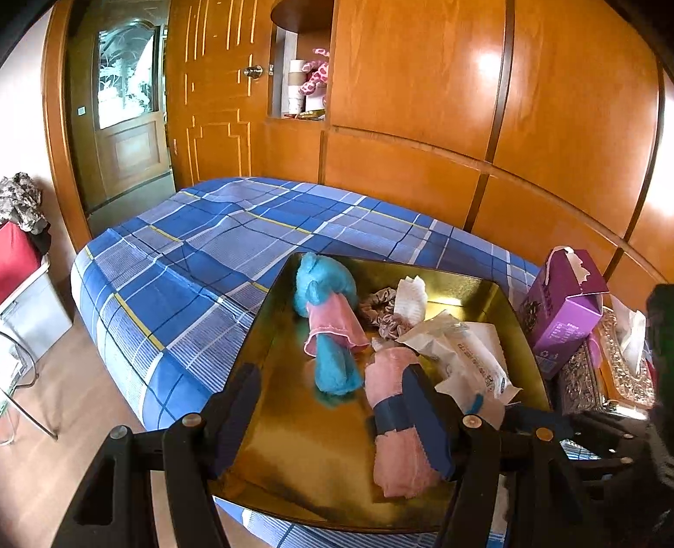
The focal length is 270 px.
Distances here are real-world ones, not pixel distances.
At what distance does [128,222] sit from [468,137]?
0.784 m

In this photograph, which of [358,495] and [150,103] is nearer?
[358,495]

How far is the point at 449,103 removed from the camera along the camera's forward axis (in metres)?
0.432

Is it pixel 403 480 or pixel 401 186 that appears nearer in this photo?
pixel 403 480

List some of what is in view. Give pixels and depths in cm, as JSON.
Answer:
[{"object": "blue plush toy", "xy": [329, 323], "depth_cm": 23.3}, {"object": "scrunchie", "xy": [379, 306], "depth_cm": 31.9}, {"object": "white wipes pack", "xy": [472, 362], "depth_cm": 20.3}, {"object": "gold tray", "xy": [298, 449], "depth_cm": 18.6}, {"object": "pink sock roll", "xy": [398, 427], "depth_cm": 17.5}]

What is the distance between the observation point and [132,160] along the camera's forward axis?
2.288 m

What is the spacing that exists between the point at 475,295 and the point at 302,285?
230 mm

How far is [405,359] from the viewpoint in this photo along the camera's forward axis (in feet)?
0.706

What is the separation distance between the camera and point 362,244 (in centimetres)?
44.4

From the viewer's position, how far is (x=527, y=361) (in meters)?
0.215

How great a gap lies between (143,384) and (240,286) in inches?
7.11

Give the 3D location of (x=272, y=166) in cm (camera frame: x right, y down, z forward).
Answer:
(-18.9, -32.3, 74.2)

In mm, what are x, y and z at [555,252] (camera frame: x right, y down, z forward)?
(261, -33, 241)

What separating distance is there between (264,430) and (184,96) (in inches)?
70.59

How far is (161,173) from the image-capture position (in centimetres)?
272.9

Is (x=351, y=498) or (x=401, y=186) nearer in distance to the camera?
(x=351, y=498)

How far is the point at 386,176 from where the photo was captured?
0.593 m

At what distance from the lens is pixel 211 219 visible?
0.494 m
